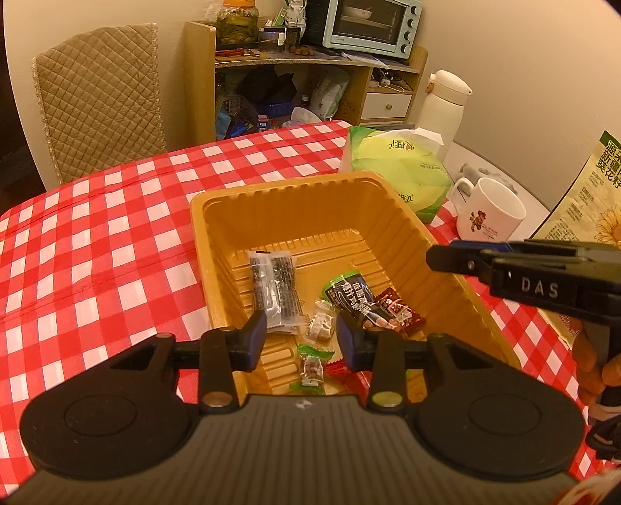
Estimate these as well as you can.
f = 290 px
[request] The brown-red packet at (402, 315) farther than the green-wrapped candy at (313, 367) by, in mm? Digits only.
[reply] 39
[request] The quilted chair at (101, 97) farther than the dark green-ended packet at (353, 299) by, in mm? Digits only.
[reply] 405
[request] The yellow plastic tray at (280, 202) farther than the point at (483, 371) by, in mm? Digits only.
[reply] 232
[request] The point at (358, 90) farther than the point at (239, 266) by, in mm? Digits only.
[reply] 710
[request] The point at (390, 50) farther than the point at (330, 148) by, in mm? Digits only.
[reply] 485
[request] The point at (170, 190) closer than the point at (240, 158)? Yes or no?
[reply] Yes
[request] The brown-red packet at (402, 315) from the green-wrapped candy at (313, 367), distance, in mm? Digits only.
[reply] 100
